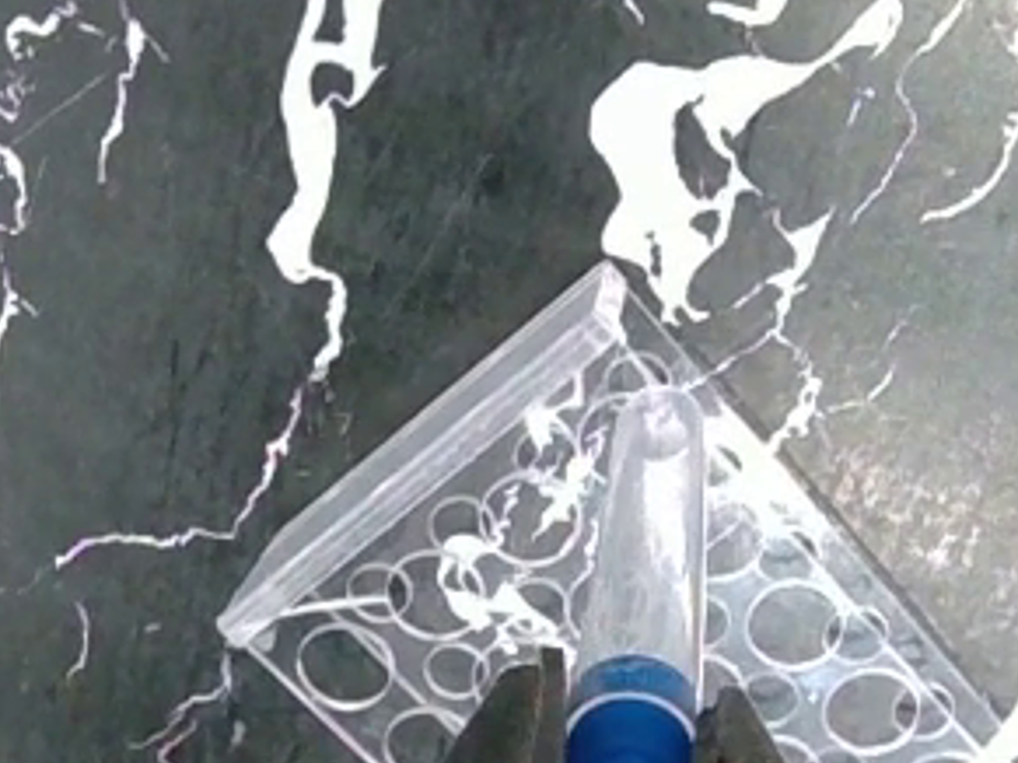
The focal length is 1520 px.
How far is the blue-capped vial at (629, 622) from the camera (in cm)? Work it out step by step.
Actual span ≈ 1.1 cm
Endpoints: (587, 619), (702, 629)
Apparent span = √((702 - 587)² + (629 - 619)²) = 115 px
Distance = focal length × actual span / apparent span = 1520 × 1.1 / 115 = 14.5 cm
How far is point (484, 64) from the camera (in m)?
0.23
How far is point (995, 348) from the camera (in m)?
0.24
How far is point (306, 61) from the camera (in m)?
0.23
